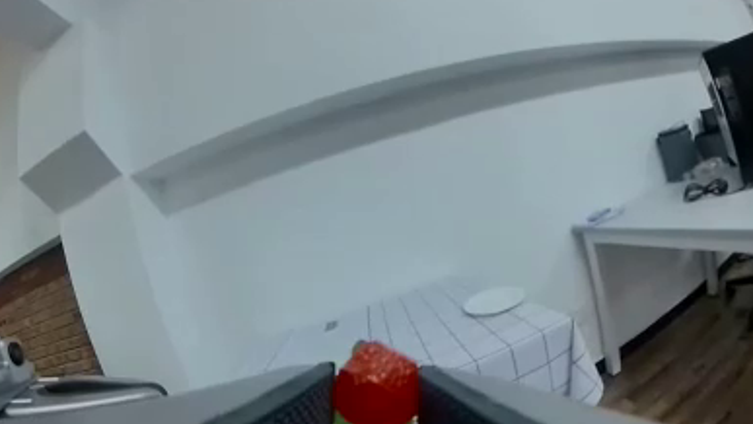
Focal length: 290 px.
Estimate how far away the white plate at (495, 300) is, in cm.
70.6
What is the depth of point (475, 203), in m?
1.087
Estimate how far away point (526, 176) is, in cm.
110.3
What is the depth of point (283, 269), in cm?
103.7
